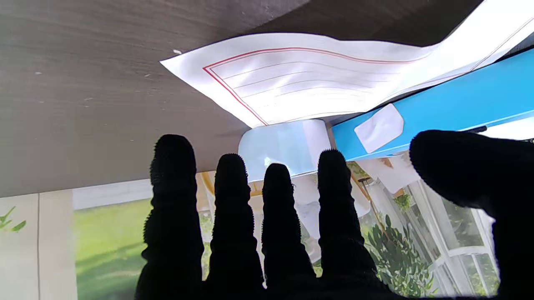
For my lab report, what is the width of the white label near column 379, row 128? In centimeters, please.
4.1

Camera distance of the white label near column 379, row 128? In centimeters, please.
29.7

